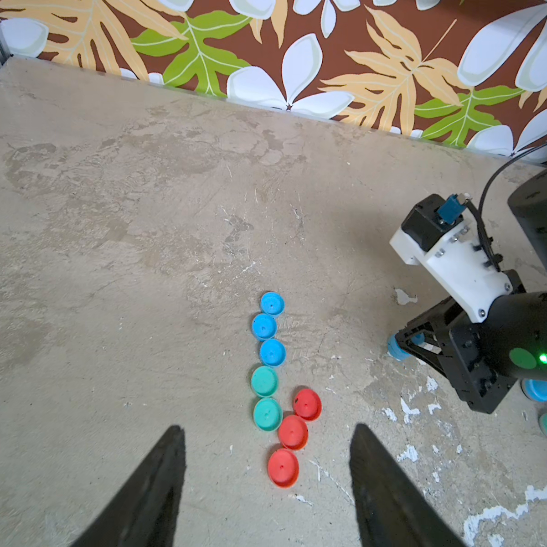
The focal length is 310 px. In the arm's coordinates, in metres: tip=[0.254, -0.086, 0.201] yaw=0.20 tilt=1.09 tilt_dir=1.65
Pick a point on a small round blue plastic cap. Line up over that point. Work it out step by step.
Small round blue plastic cap: at (273, 352)
Where the gripper would land: (217, 475)
Gap right in the image ≈ 0.045 m
Gap up in the image ≈ 0.098 m
Image right, in the arm's axes = (cos(yaw), sin(yaw)) = (cos(0.20), sin(0.20)) = (0.980, 0.199)
Image up, in the arm's axes = (-sin(yaw), cos(yaw)) = (-0.199, 0.980)
Move = gap right · image right + gap up · image up = 0.045 · (0.980, 0.199) + 0.098 · (-0.199, 0.980) = (0.025, 0.105) m
Target = tip + move = (0.254, -0.086) + (0.025, 0.105) = (0.279, 0.019) m
Distance to move = √(0.025² + 0.105²) = 0.108 m
Lined up to begin with (within 0.02 m)? 0.108 ≥ 0.02, so no
